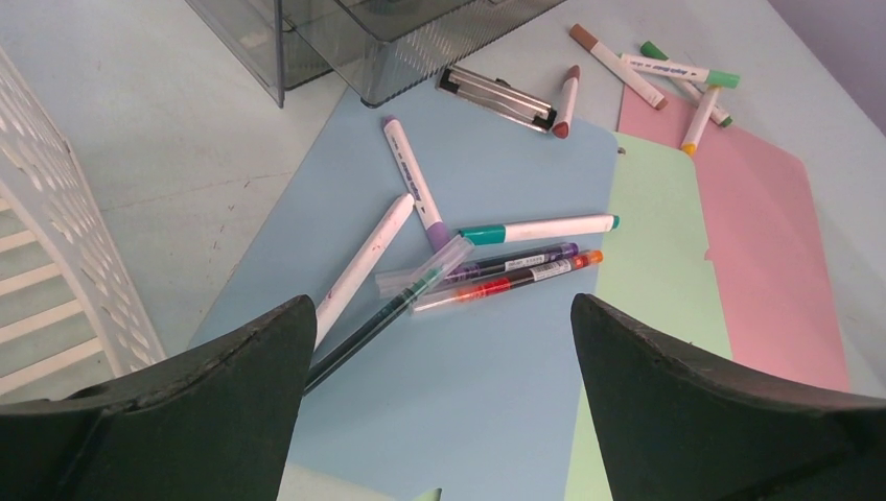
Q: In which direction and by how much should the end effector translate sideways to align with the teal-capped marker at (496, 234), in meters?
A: Probably 0.036 m to the right.
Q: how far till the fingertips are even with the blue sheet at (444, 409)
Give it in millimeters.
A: That'd be 10 mm.
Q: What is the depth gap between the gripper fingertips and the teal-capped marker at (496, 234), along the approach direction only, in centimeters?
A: Close to 11.8 cm.
